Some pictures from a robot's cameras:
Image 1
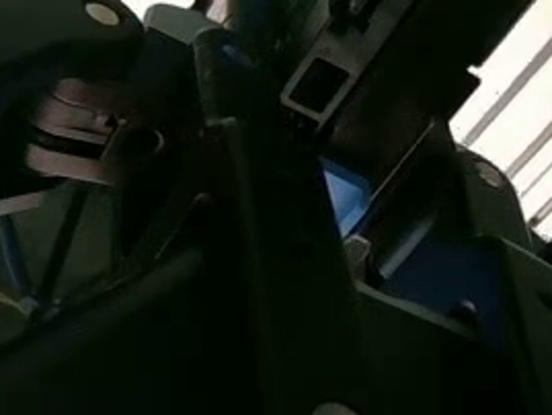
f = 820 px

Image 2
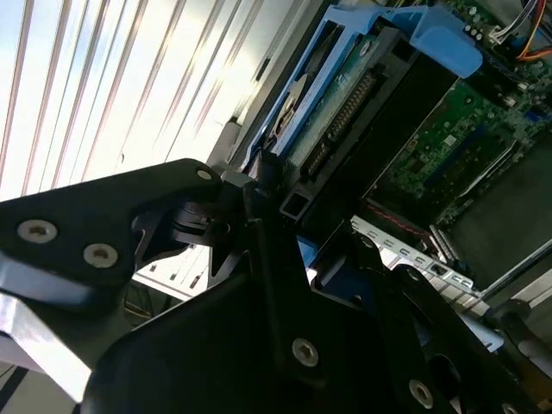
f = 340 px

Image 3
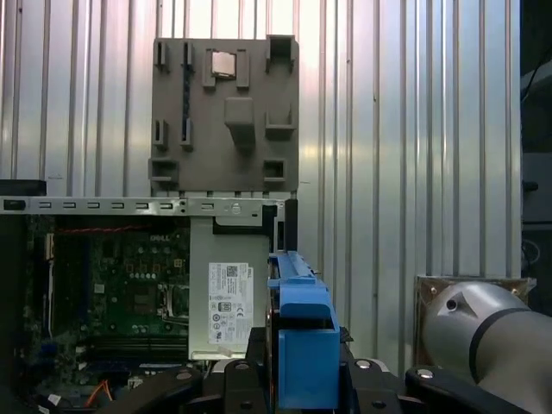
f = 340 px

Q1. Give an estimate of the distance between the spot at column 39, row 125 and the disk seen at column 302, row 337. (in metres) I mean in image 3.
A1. 0.532 metres

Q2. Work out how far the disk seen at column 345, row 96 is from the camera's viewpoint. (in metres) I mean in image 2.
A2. 0.116 metres

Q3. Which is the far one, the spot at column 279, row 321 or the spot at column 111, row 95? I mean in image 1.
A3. the spot at column 111, row 95

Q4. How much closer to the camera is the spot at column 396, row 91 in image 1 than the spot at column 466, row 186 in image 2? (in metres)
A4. 0.297 metres

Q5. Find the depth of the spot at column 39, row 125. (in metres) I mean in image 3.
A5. 0.484 metres

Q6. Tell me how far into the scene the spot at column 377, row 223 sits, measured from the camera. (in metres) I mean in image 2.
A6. 0.360 metres

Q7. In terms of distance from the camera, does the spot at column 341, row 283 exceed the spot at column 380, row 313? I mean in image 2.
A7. yes

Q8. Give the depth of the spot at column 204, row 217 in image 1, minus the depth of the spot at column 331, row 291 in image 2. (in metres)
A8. -0.026 metres

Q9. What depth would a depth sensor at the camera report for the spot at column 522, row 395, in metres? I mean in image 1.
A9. 0.088 metres

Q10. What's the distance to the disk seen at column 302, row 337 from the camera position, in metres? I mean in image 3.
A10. 0.116 metres

